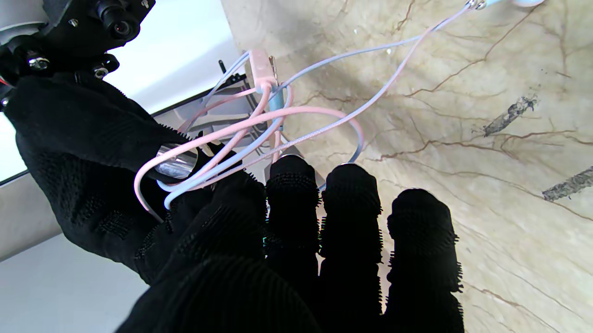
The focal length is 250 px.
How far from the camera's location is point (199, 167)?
0.102 meters

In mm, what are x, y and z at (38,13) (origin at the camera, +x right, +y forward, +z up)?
(-130, 128, 84)

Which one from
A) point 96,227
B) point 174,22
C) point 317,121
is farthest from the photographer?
point 174,22

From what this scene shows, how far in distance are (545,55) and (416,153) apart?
0.139 metres

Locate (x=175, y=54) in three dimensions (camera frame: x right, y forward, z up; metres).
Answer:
(-0.612, 1.360, 0.653)

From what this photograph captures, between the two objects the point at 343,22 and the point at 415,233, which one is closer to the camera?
the point at 415,233

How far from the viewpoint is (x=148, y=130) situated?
0.101m

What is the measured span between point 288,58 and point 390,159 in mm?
267

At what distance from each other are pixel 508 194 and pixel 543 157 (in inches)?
1.71

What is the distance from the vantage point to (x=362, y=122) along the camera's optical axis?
334 millimetres

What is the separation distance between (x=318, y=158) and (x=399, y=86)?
34.8cm

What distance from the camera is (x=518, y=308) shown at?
23.7cm

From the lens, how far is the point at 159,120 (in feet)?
2.925

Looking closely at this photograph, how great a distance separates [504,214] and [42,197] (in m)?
1.089

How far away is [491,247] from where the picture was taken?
0.233 metres

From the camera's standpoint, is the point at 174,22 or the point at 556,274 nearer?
the point at 556,274

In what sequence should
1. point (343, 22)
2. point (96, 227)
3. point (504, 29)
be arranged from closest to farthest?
point (96, 227)
point (504, 29)
point (343, 22)

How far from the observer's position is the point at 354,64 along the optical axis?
289 mm

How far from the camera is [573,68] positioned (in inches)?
4.94

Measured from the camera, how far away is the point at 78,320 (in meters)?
0.514

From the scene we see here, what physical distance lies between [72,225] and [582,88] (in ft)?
0.859

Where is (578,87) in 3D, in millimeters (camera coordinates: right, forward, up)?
(149, 127, 45)

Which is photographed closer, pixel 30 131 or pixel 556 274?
pixel 30 131
